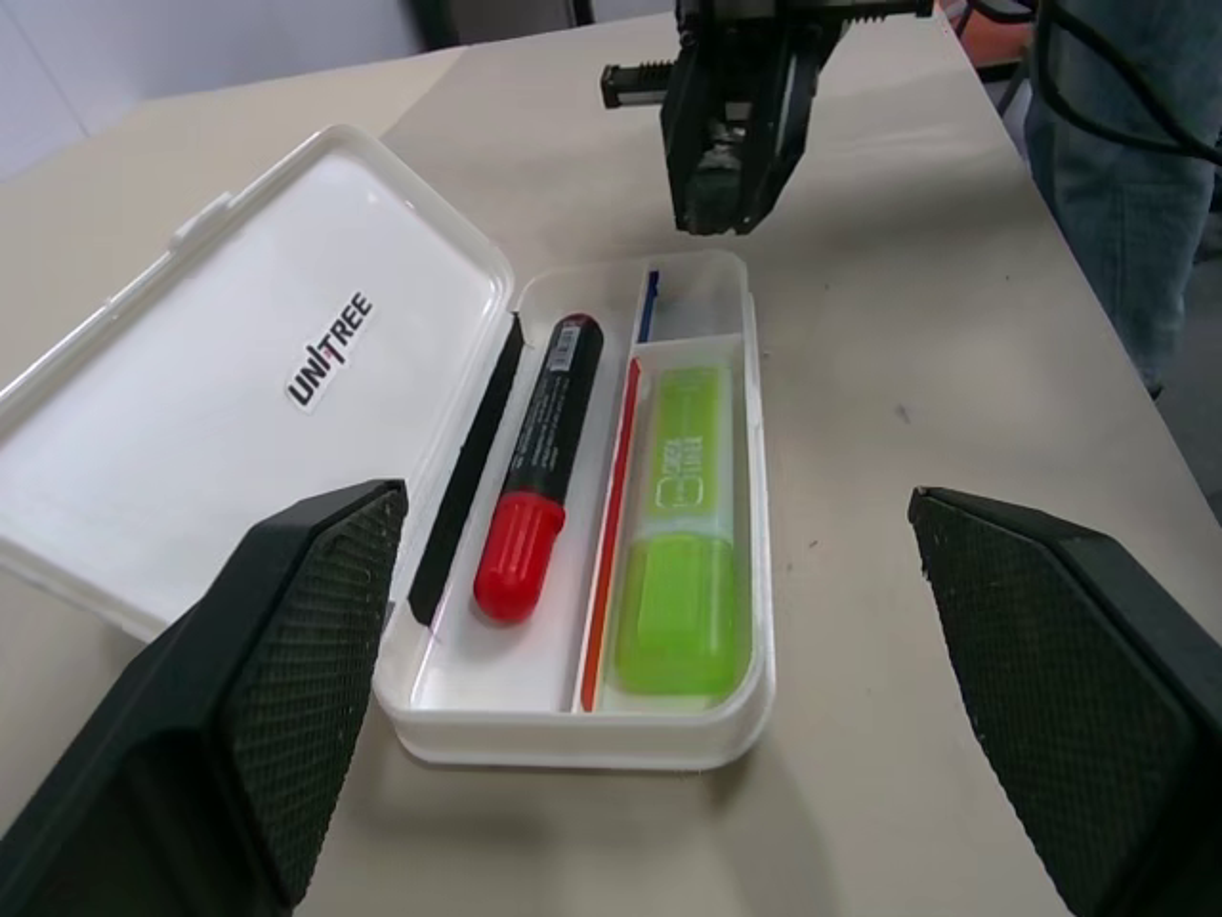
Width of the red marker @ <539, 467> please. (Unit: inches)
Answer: Looks like 0.7 inches.
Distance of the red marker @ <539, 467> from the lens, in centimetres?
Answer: It's 21.2 centimetres away.
